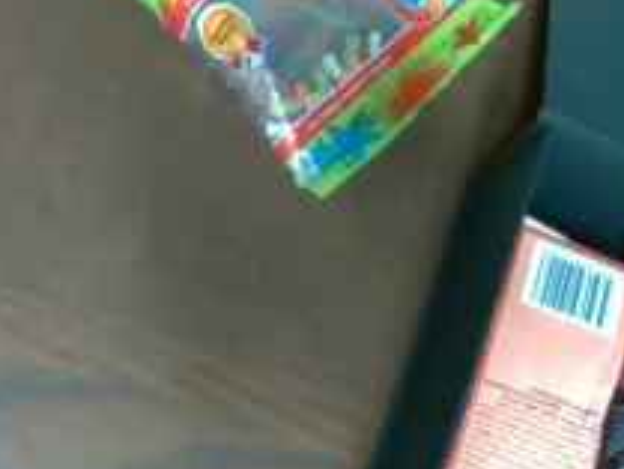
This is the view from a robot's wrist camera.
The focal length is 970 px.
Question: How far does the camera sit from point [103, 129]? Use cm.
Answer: The depth is 41.9 centimetres.

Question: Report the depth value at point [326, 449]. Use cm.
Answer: It's about 40.4 centimetres away.

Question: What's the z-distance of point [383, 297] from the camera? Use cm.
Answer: The depth is 42.6 centimetres.

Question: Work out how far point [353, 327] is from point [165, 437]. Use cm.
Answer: Around 9.2 centimetres.

